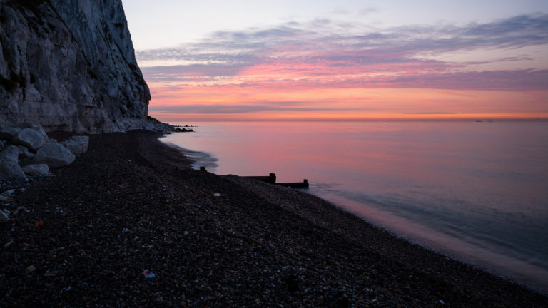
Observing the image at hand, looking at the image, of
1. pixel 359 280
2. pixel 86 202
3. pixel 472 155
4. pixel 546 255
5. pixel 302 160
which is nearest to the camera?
pixel 359 280

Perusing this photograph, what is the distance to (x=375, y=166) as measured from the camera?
35344 millimetres

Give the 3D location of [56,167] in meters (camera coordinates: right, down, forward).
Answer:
(-10.21, 0.65, 14.39)

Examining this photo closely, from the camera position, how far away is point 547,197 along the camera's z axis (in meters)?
21.7

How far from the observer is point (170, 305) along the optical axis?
4789 millimetres

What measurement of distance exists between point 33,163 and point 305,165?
26000 millimetres

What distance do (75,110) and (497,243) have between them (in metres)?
36.3

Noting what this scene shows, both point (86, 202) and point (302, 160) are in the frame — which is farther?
point (302, 160)

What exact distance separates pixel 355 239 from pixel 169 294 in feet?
23.7

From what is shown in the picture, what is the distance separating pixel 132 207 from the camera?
841 centimetres

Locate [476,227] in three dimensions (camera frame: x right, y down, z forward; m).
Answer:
(10.02, 3.62, 15.22)

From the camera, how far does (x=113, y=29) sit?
59.2 metres

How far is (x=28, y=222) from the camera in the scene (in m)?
7.09

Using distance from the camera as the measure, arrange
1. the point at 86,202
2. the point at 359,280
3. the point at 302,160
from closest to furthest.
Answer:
the point at 359,280 → the point at 86,202 → the point at 302,160

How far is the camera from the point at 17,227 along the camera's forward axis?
684cm

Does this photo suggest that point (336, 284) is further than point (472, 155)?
No

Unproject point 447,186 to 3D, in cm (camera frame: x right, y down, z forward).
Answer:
(1421, 266, 2514)

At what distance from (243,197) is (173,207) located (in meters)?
4.51

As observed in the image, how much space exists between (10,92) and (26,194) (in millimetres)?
14480

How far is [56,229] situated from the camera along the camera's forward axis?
6832mm

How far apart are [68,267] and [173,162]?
74.7ft

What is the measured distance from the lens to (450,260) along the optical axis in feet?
35.2

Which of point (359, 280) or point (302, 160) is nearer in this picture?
point (359, 280)
